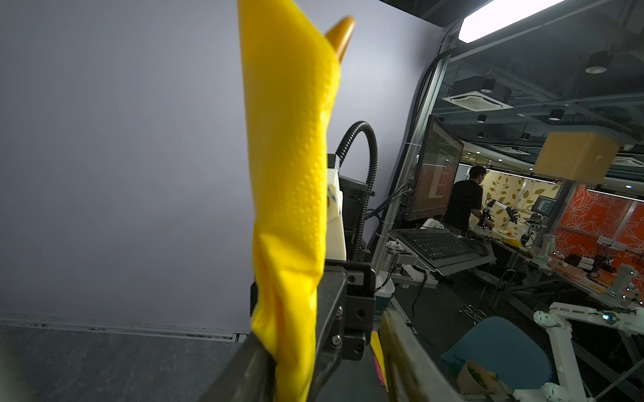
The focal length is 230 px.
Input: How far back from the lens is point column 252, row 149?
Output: Close to 6.3 centimeters.
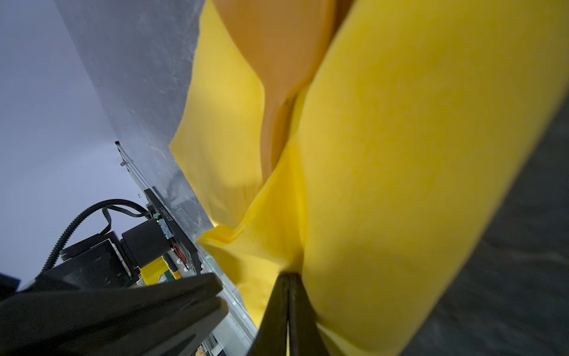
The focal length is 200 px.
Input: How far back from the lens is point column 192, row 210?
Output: Close to 20.8 centimeters.
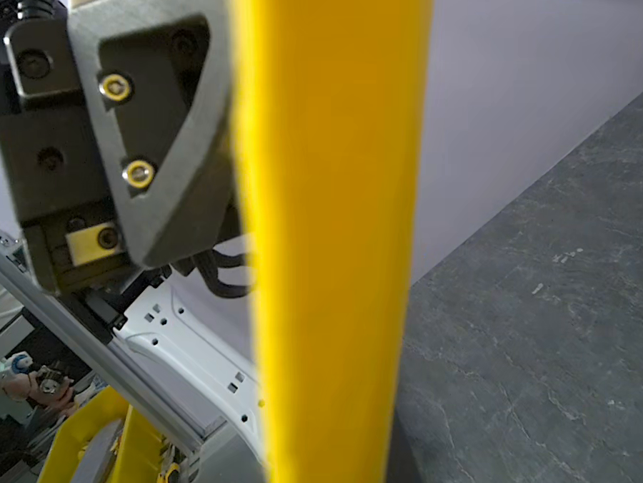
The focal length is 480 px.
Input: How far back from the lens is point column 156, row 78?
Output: Close to 11.9 centimeters.
